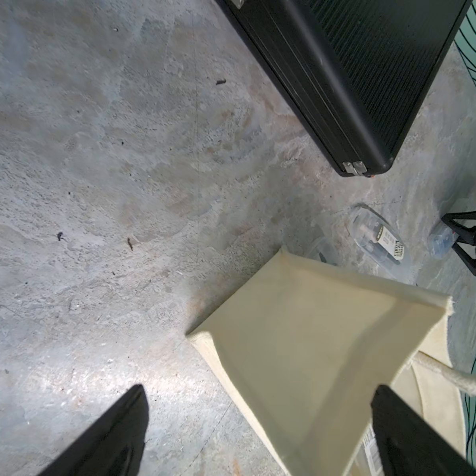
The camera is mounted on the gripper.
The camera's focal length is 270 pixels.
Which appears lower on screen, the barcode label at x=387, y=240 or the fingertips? the fingertips
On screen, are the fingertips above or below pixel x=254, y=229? below
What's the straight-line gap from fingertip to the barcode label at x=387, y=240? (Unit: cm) 31.5 cm
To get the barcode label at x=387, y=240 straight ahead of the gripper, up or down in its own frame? down
